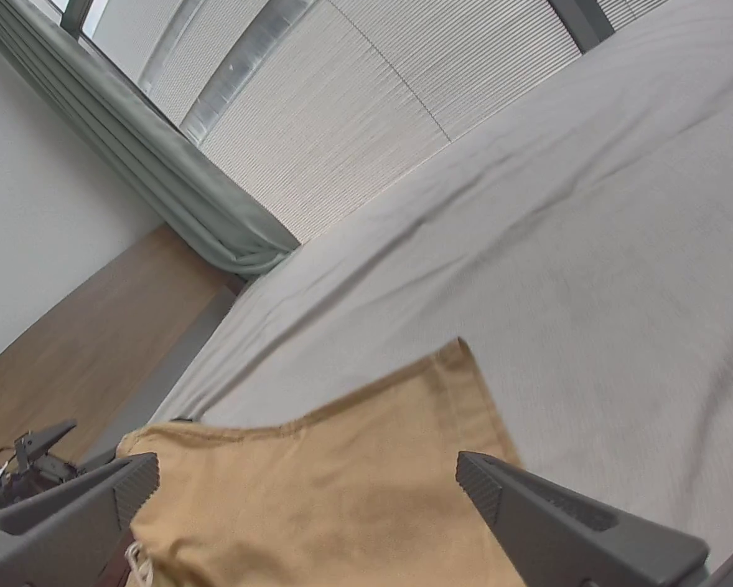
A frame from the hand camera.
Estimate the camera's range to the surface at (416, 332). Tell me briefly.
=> The camera is 13.7 in from the surface at (416, 332).
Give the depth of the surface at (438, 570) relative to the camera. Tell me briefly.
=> Roughly 5.4 in from the viewpoint.
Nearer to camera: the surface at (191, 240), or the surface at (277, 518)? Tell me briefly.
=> The surface at (277, 518) is closer to the camera.
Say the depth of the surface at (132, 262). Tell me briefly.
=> 40.0 in.
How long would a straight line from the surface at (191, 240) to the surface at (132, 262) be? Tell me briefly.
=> Just about 10.4 in.
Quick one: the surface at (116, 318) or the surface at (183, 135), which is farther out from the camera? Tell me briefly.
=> the surface at (183, 135)
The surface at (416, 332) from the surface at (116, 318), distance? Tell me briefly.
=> It comes to 41.3 in.
